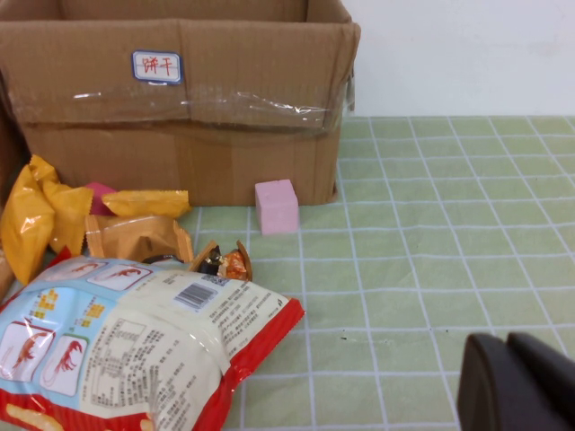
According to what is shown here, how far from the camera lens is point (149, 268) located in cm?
39.7

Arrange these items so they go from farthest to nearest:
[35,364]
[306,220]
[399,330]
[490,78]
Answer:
1. [490,78]
2. [306,220]
3. [399,330]
4. [35,364]

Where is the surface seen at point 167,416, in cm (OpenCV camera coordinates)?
(-7.2, 11.6, 33.5)

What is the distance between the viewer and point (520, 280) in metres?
0.486

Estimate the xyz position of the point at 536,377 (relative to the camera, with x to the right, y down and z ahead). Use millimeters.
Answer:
(43, 26, 95)

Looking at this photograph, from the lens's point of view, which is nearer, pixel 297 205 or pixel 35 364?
pixel 35 364

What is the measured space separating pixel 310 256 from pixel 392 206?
0.375 ft

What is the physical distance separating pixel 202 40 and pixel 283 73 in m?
0.068

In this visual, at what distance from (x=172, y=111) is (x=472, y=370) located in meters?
0.403

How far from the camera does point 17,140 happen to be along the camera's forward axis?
0.510 m

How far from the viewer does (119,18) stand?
1.902 ft

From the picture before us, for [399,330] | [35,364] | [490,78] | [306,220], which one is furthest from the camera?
[490,78]

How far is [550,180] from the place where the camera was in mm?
598

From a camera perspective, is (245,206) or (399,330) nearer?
(399,330)

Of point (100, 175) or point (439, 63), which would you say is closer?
point (100, 175)

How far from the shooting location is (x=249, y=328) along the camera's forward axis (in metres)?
0.377

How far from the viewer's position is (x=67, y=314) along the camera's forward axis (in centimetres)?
36.2

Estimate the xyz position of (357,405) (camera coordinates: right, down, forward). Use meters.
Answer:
(0.051, 0.127, 0.391)

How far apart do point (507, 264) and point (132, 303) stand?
0.333m

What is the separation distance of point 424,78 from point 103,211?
406 mm

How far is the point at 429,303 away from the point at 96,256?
28.5 centimetres

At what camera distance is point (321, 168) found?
1.737 ft

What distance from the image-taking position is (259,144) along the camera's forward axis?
501 mm
